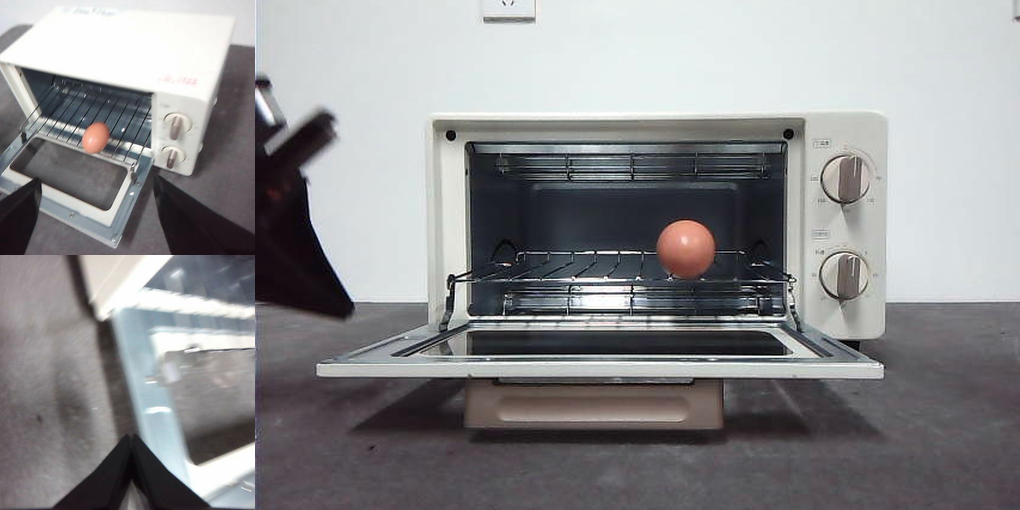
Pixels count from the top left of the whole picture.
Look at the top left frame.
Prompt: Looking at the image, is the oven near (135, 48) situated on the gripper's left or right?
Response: right

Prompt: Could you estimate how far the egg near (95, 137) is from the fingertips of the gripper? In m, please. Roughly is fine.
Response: 0.28 meters

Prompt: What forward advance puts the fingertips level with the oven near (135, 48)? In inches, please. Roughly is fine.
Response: 12 inches

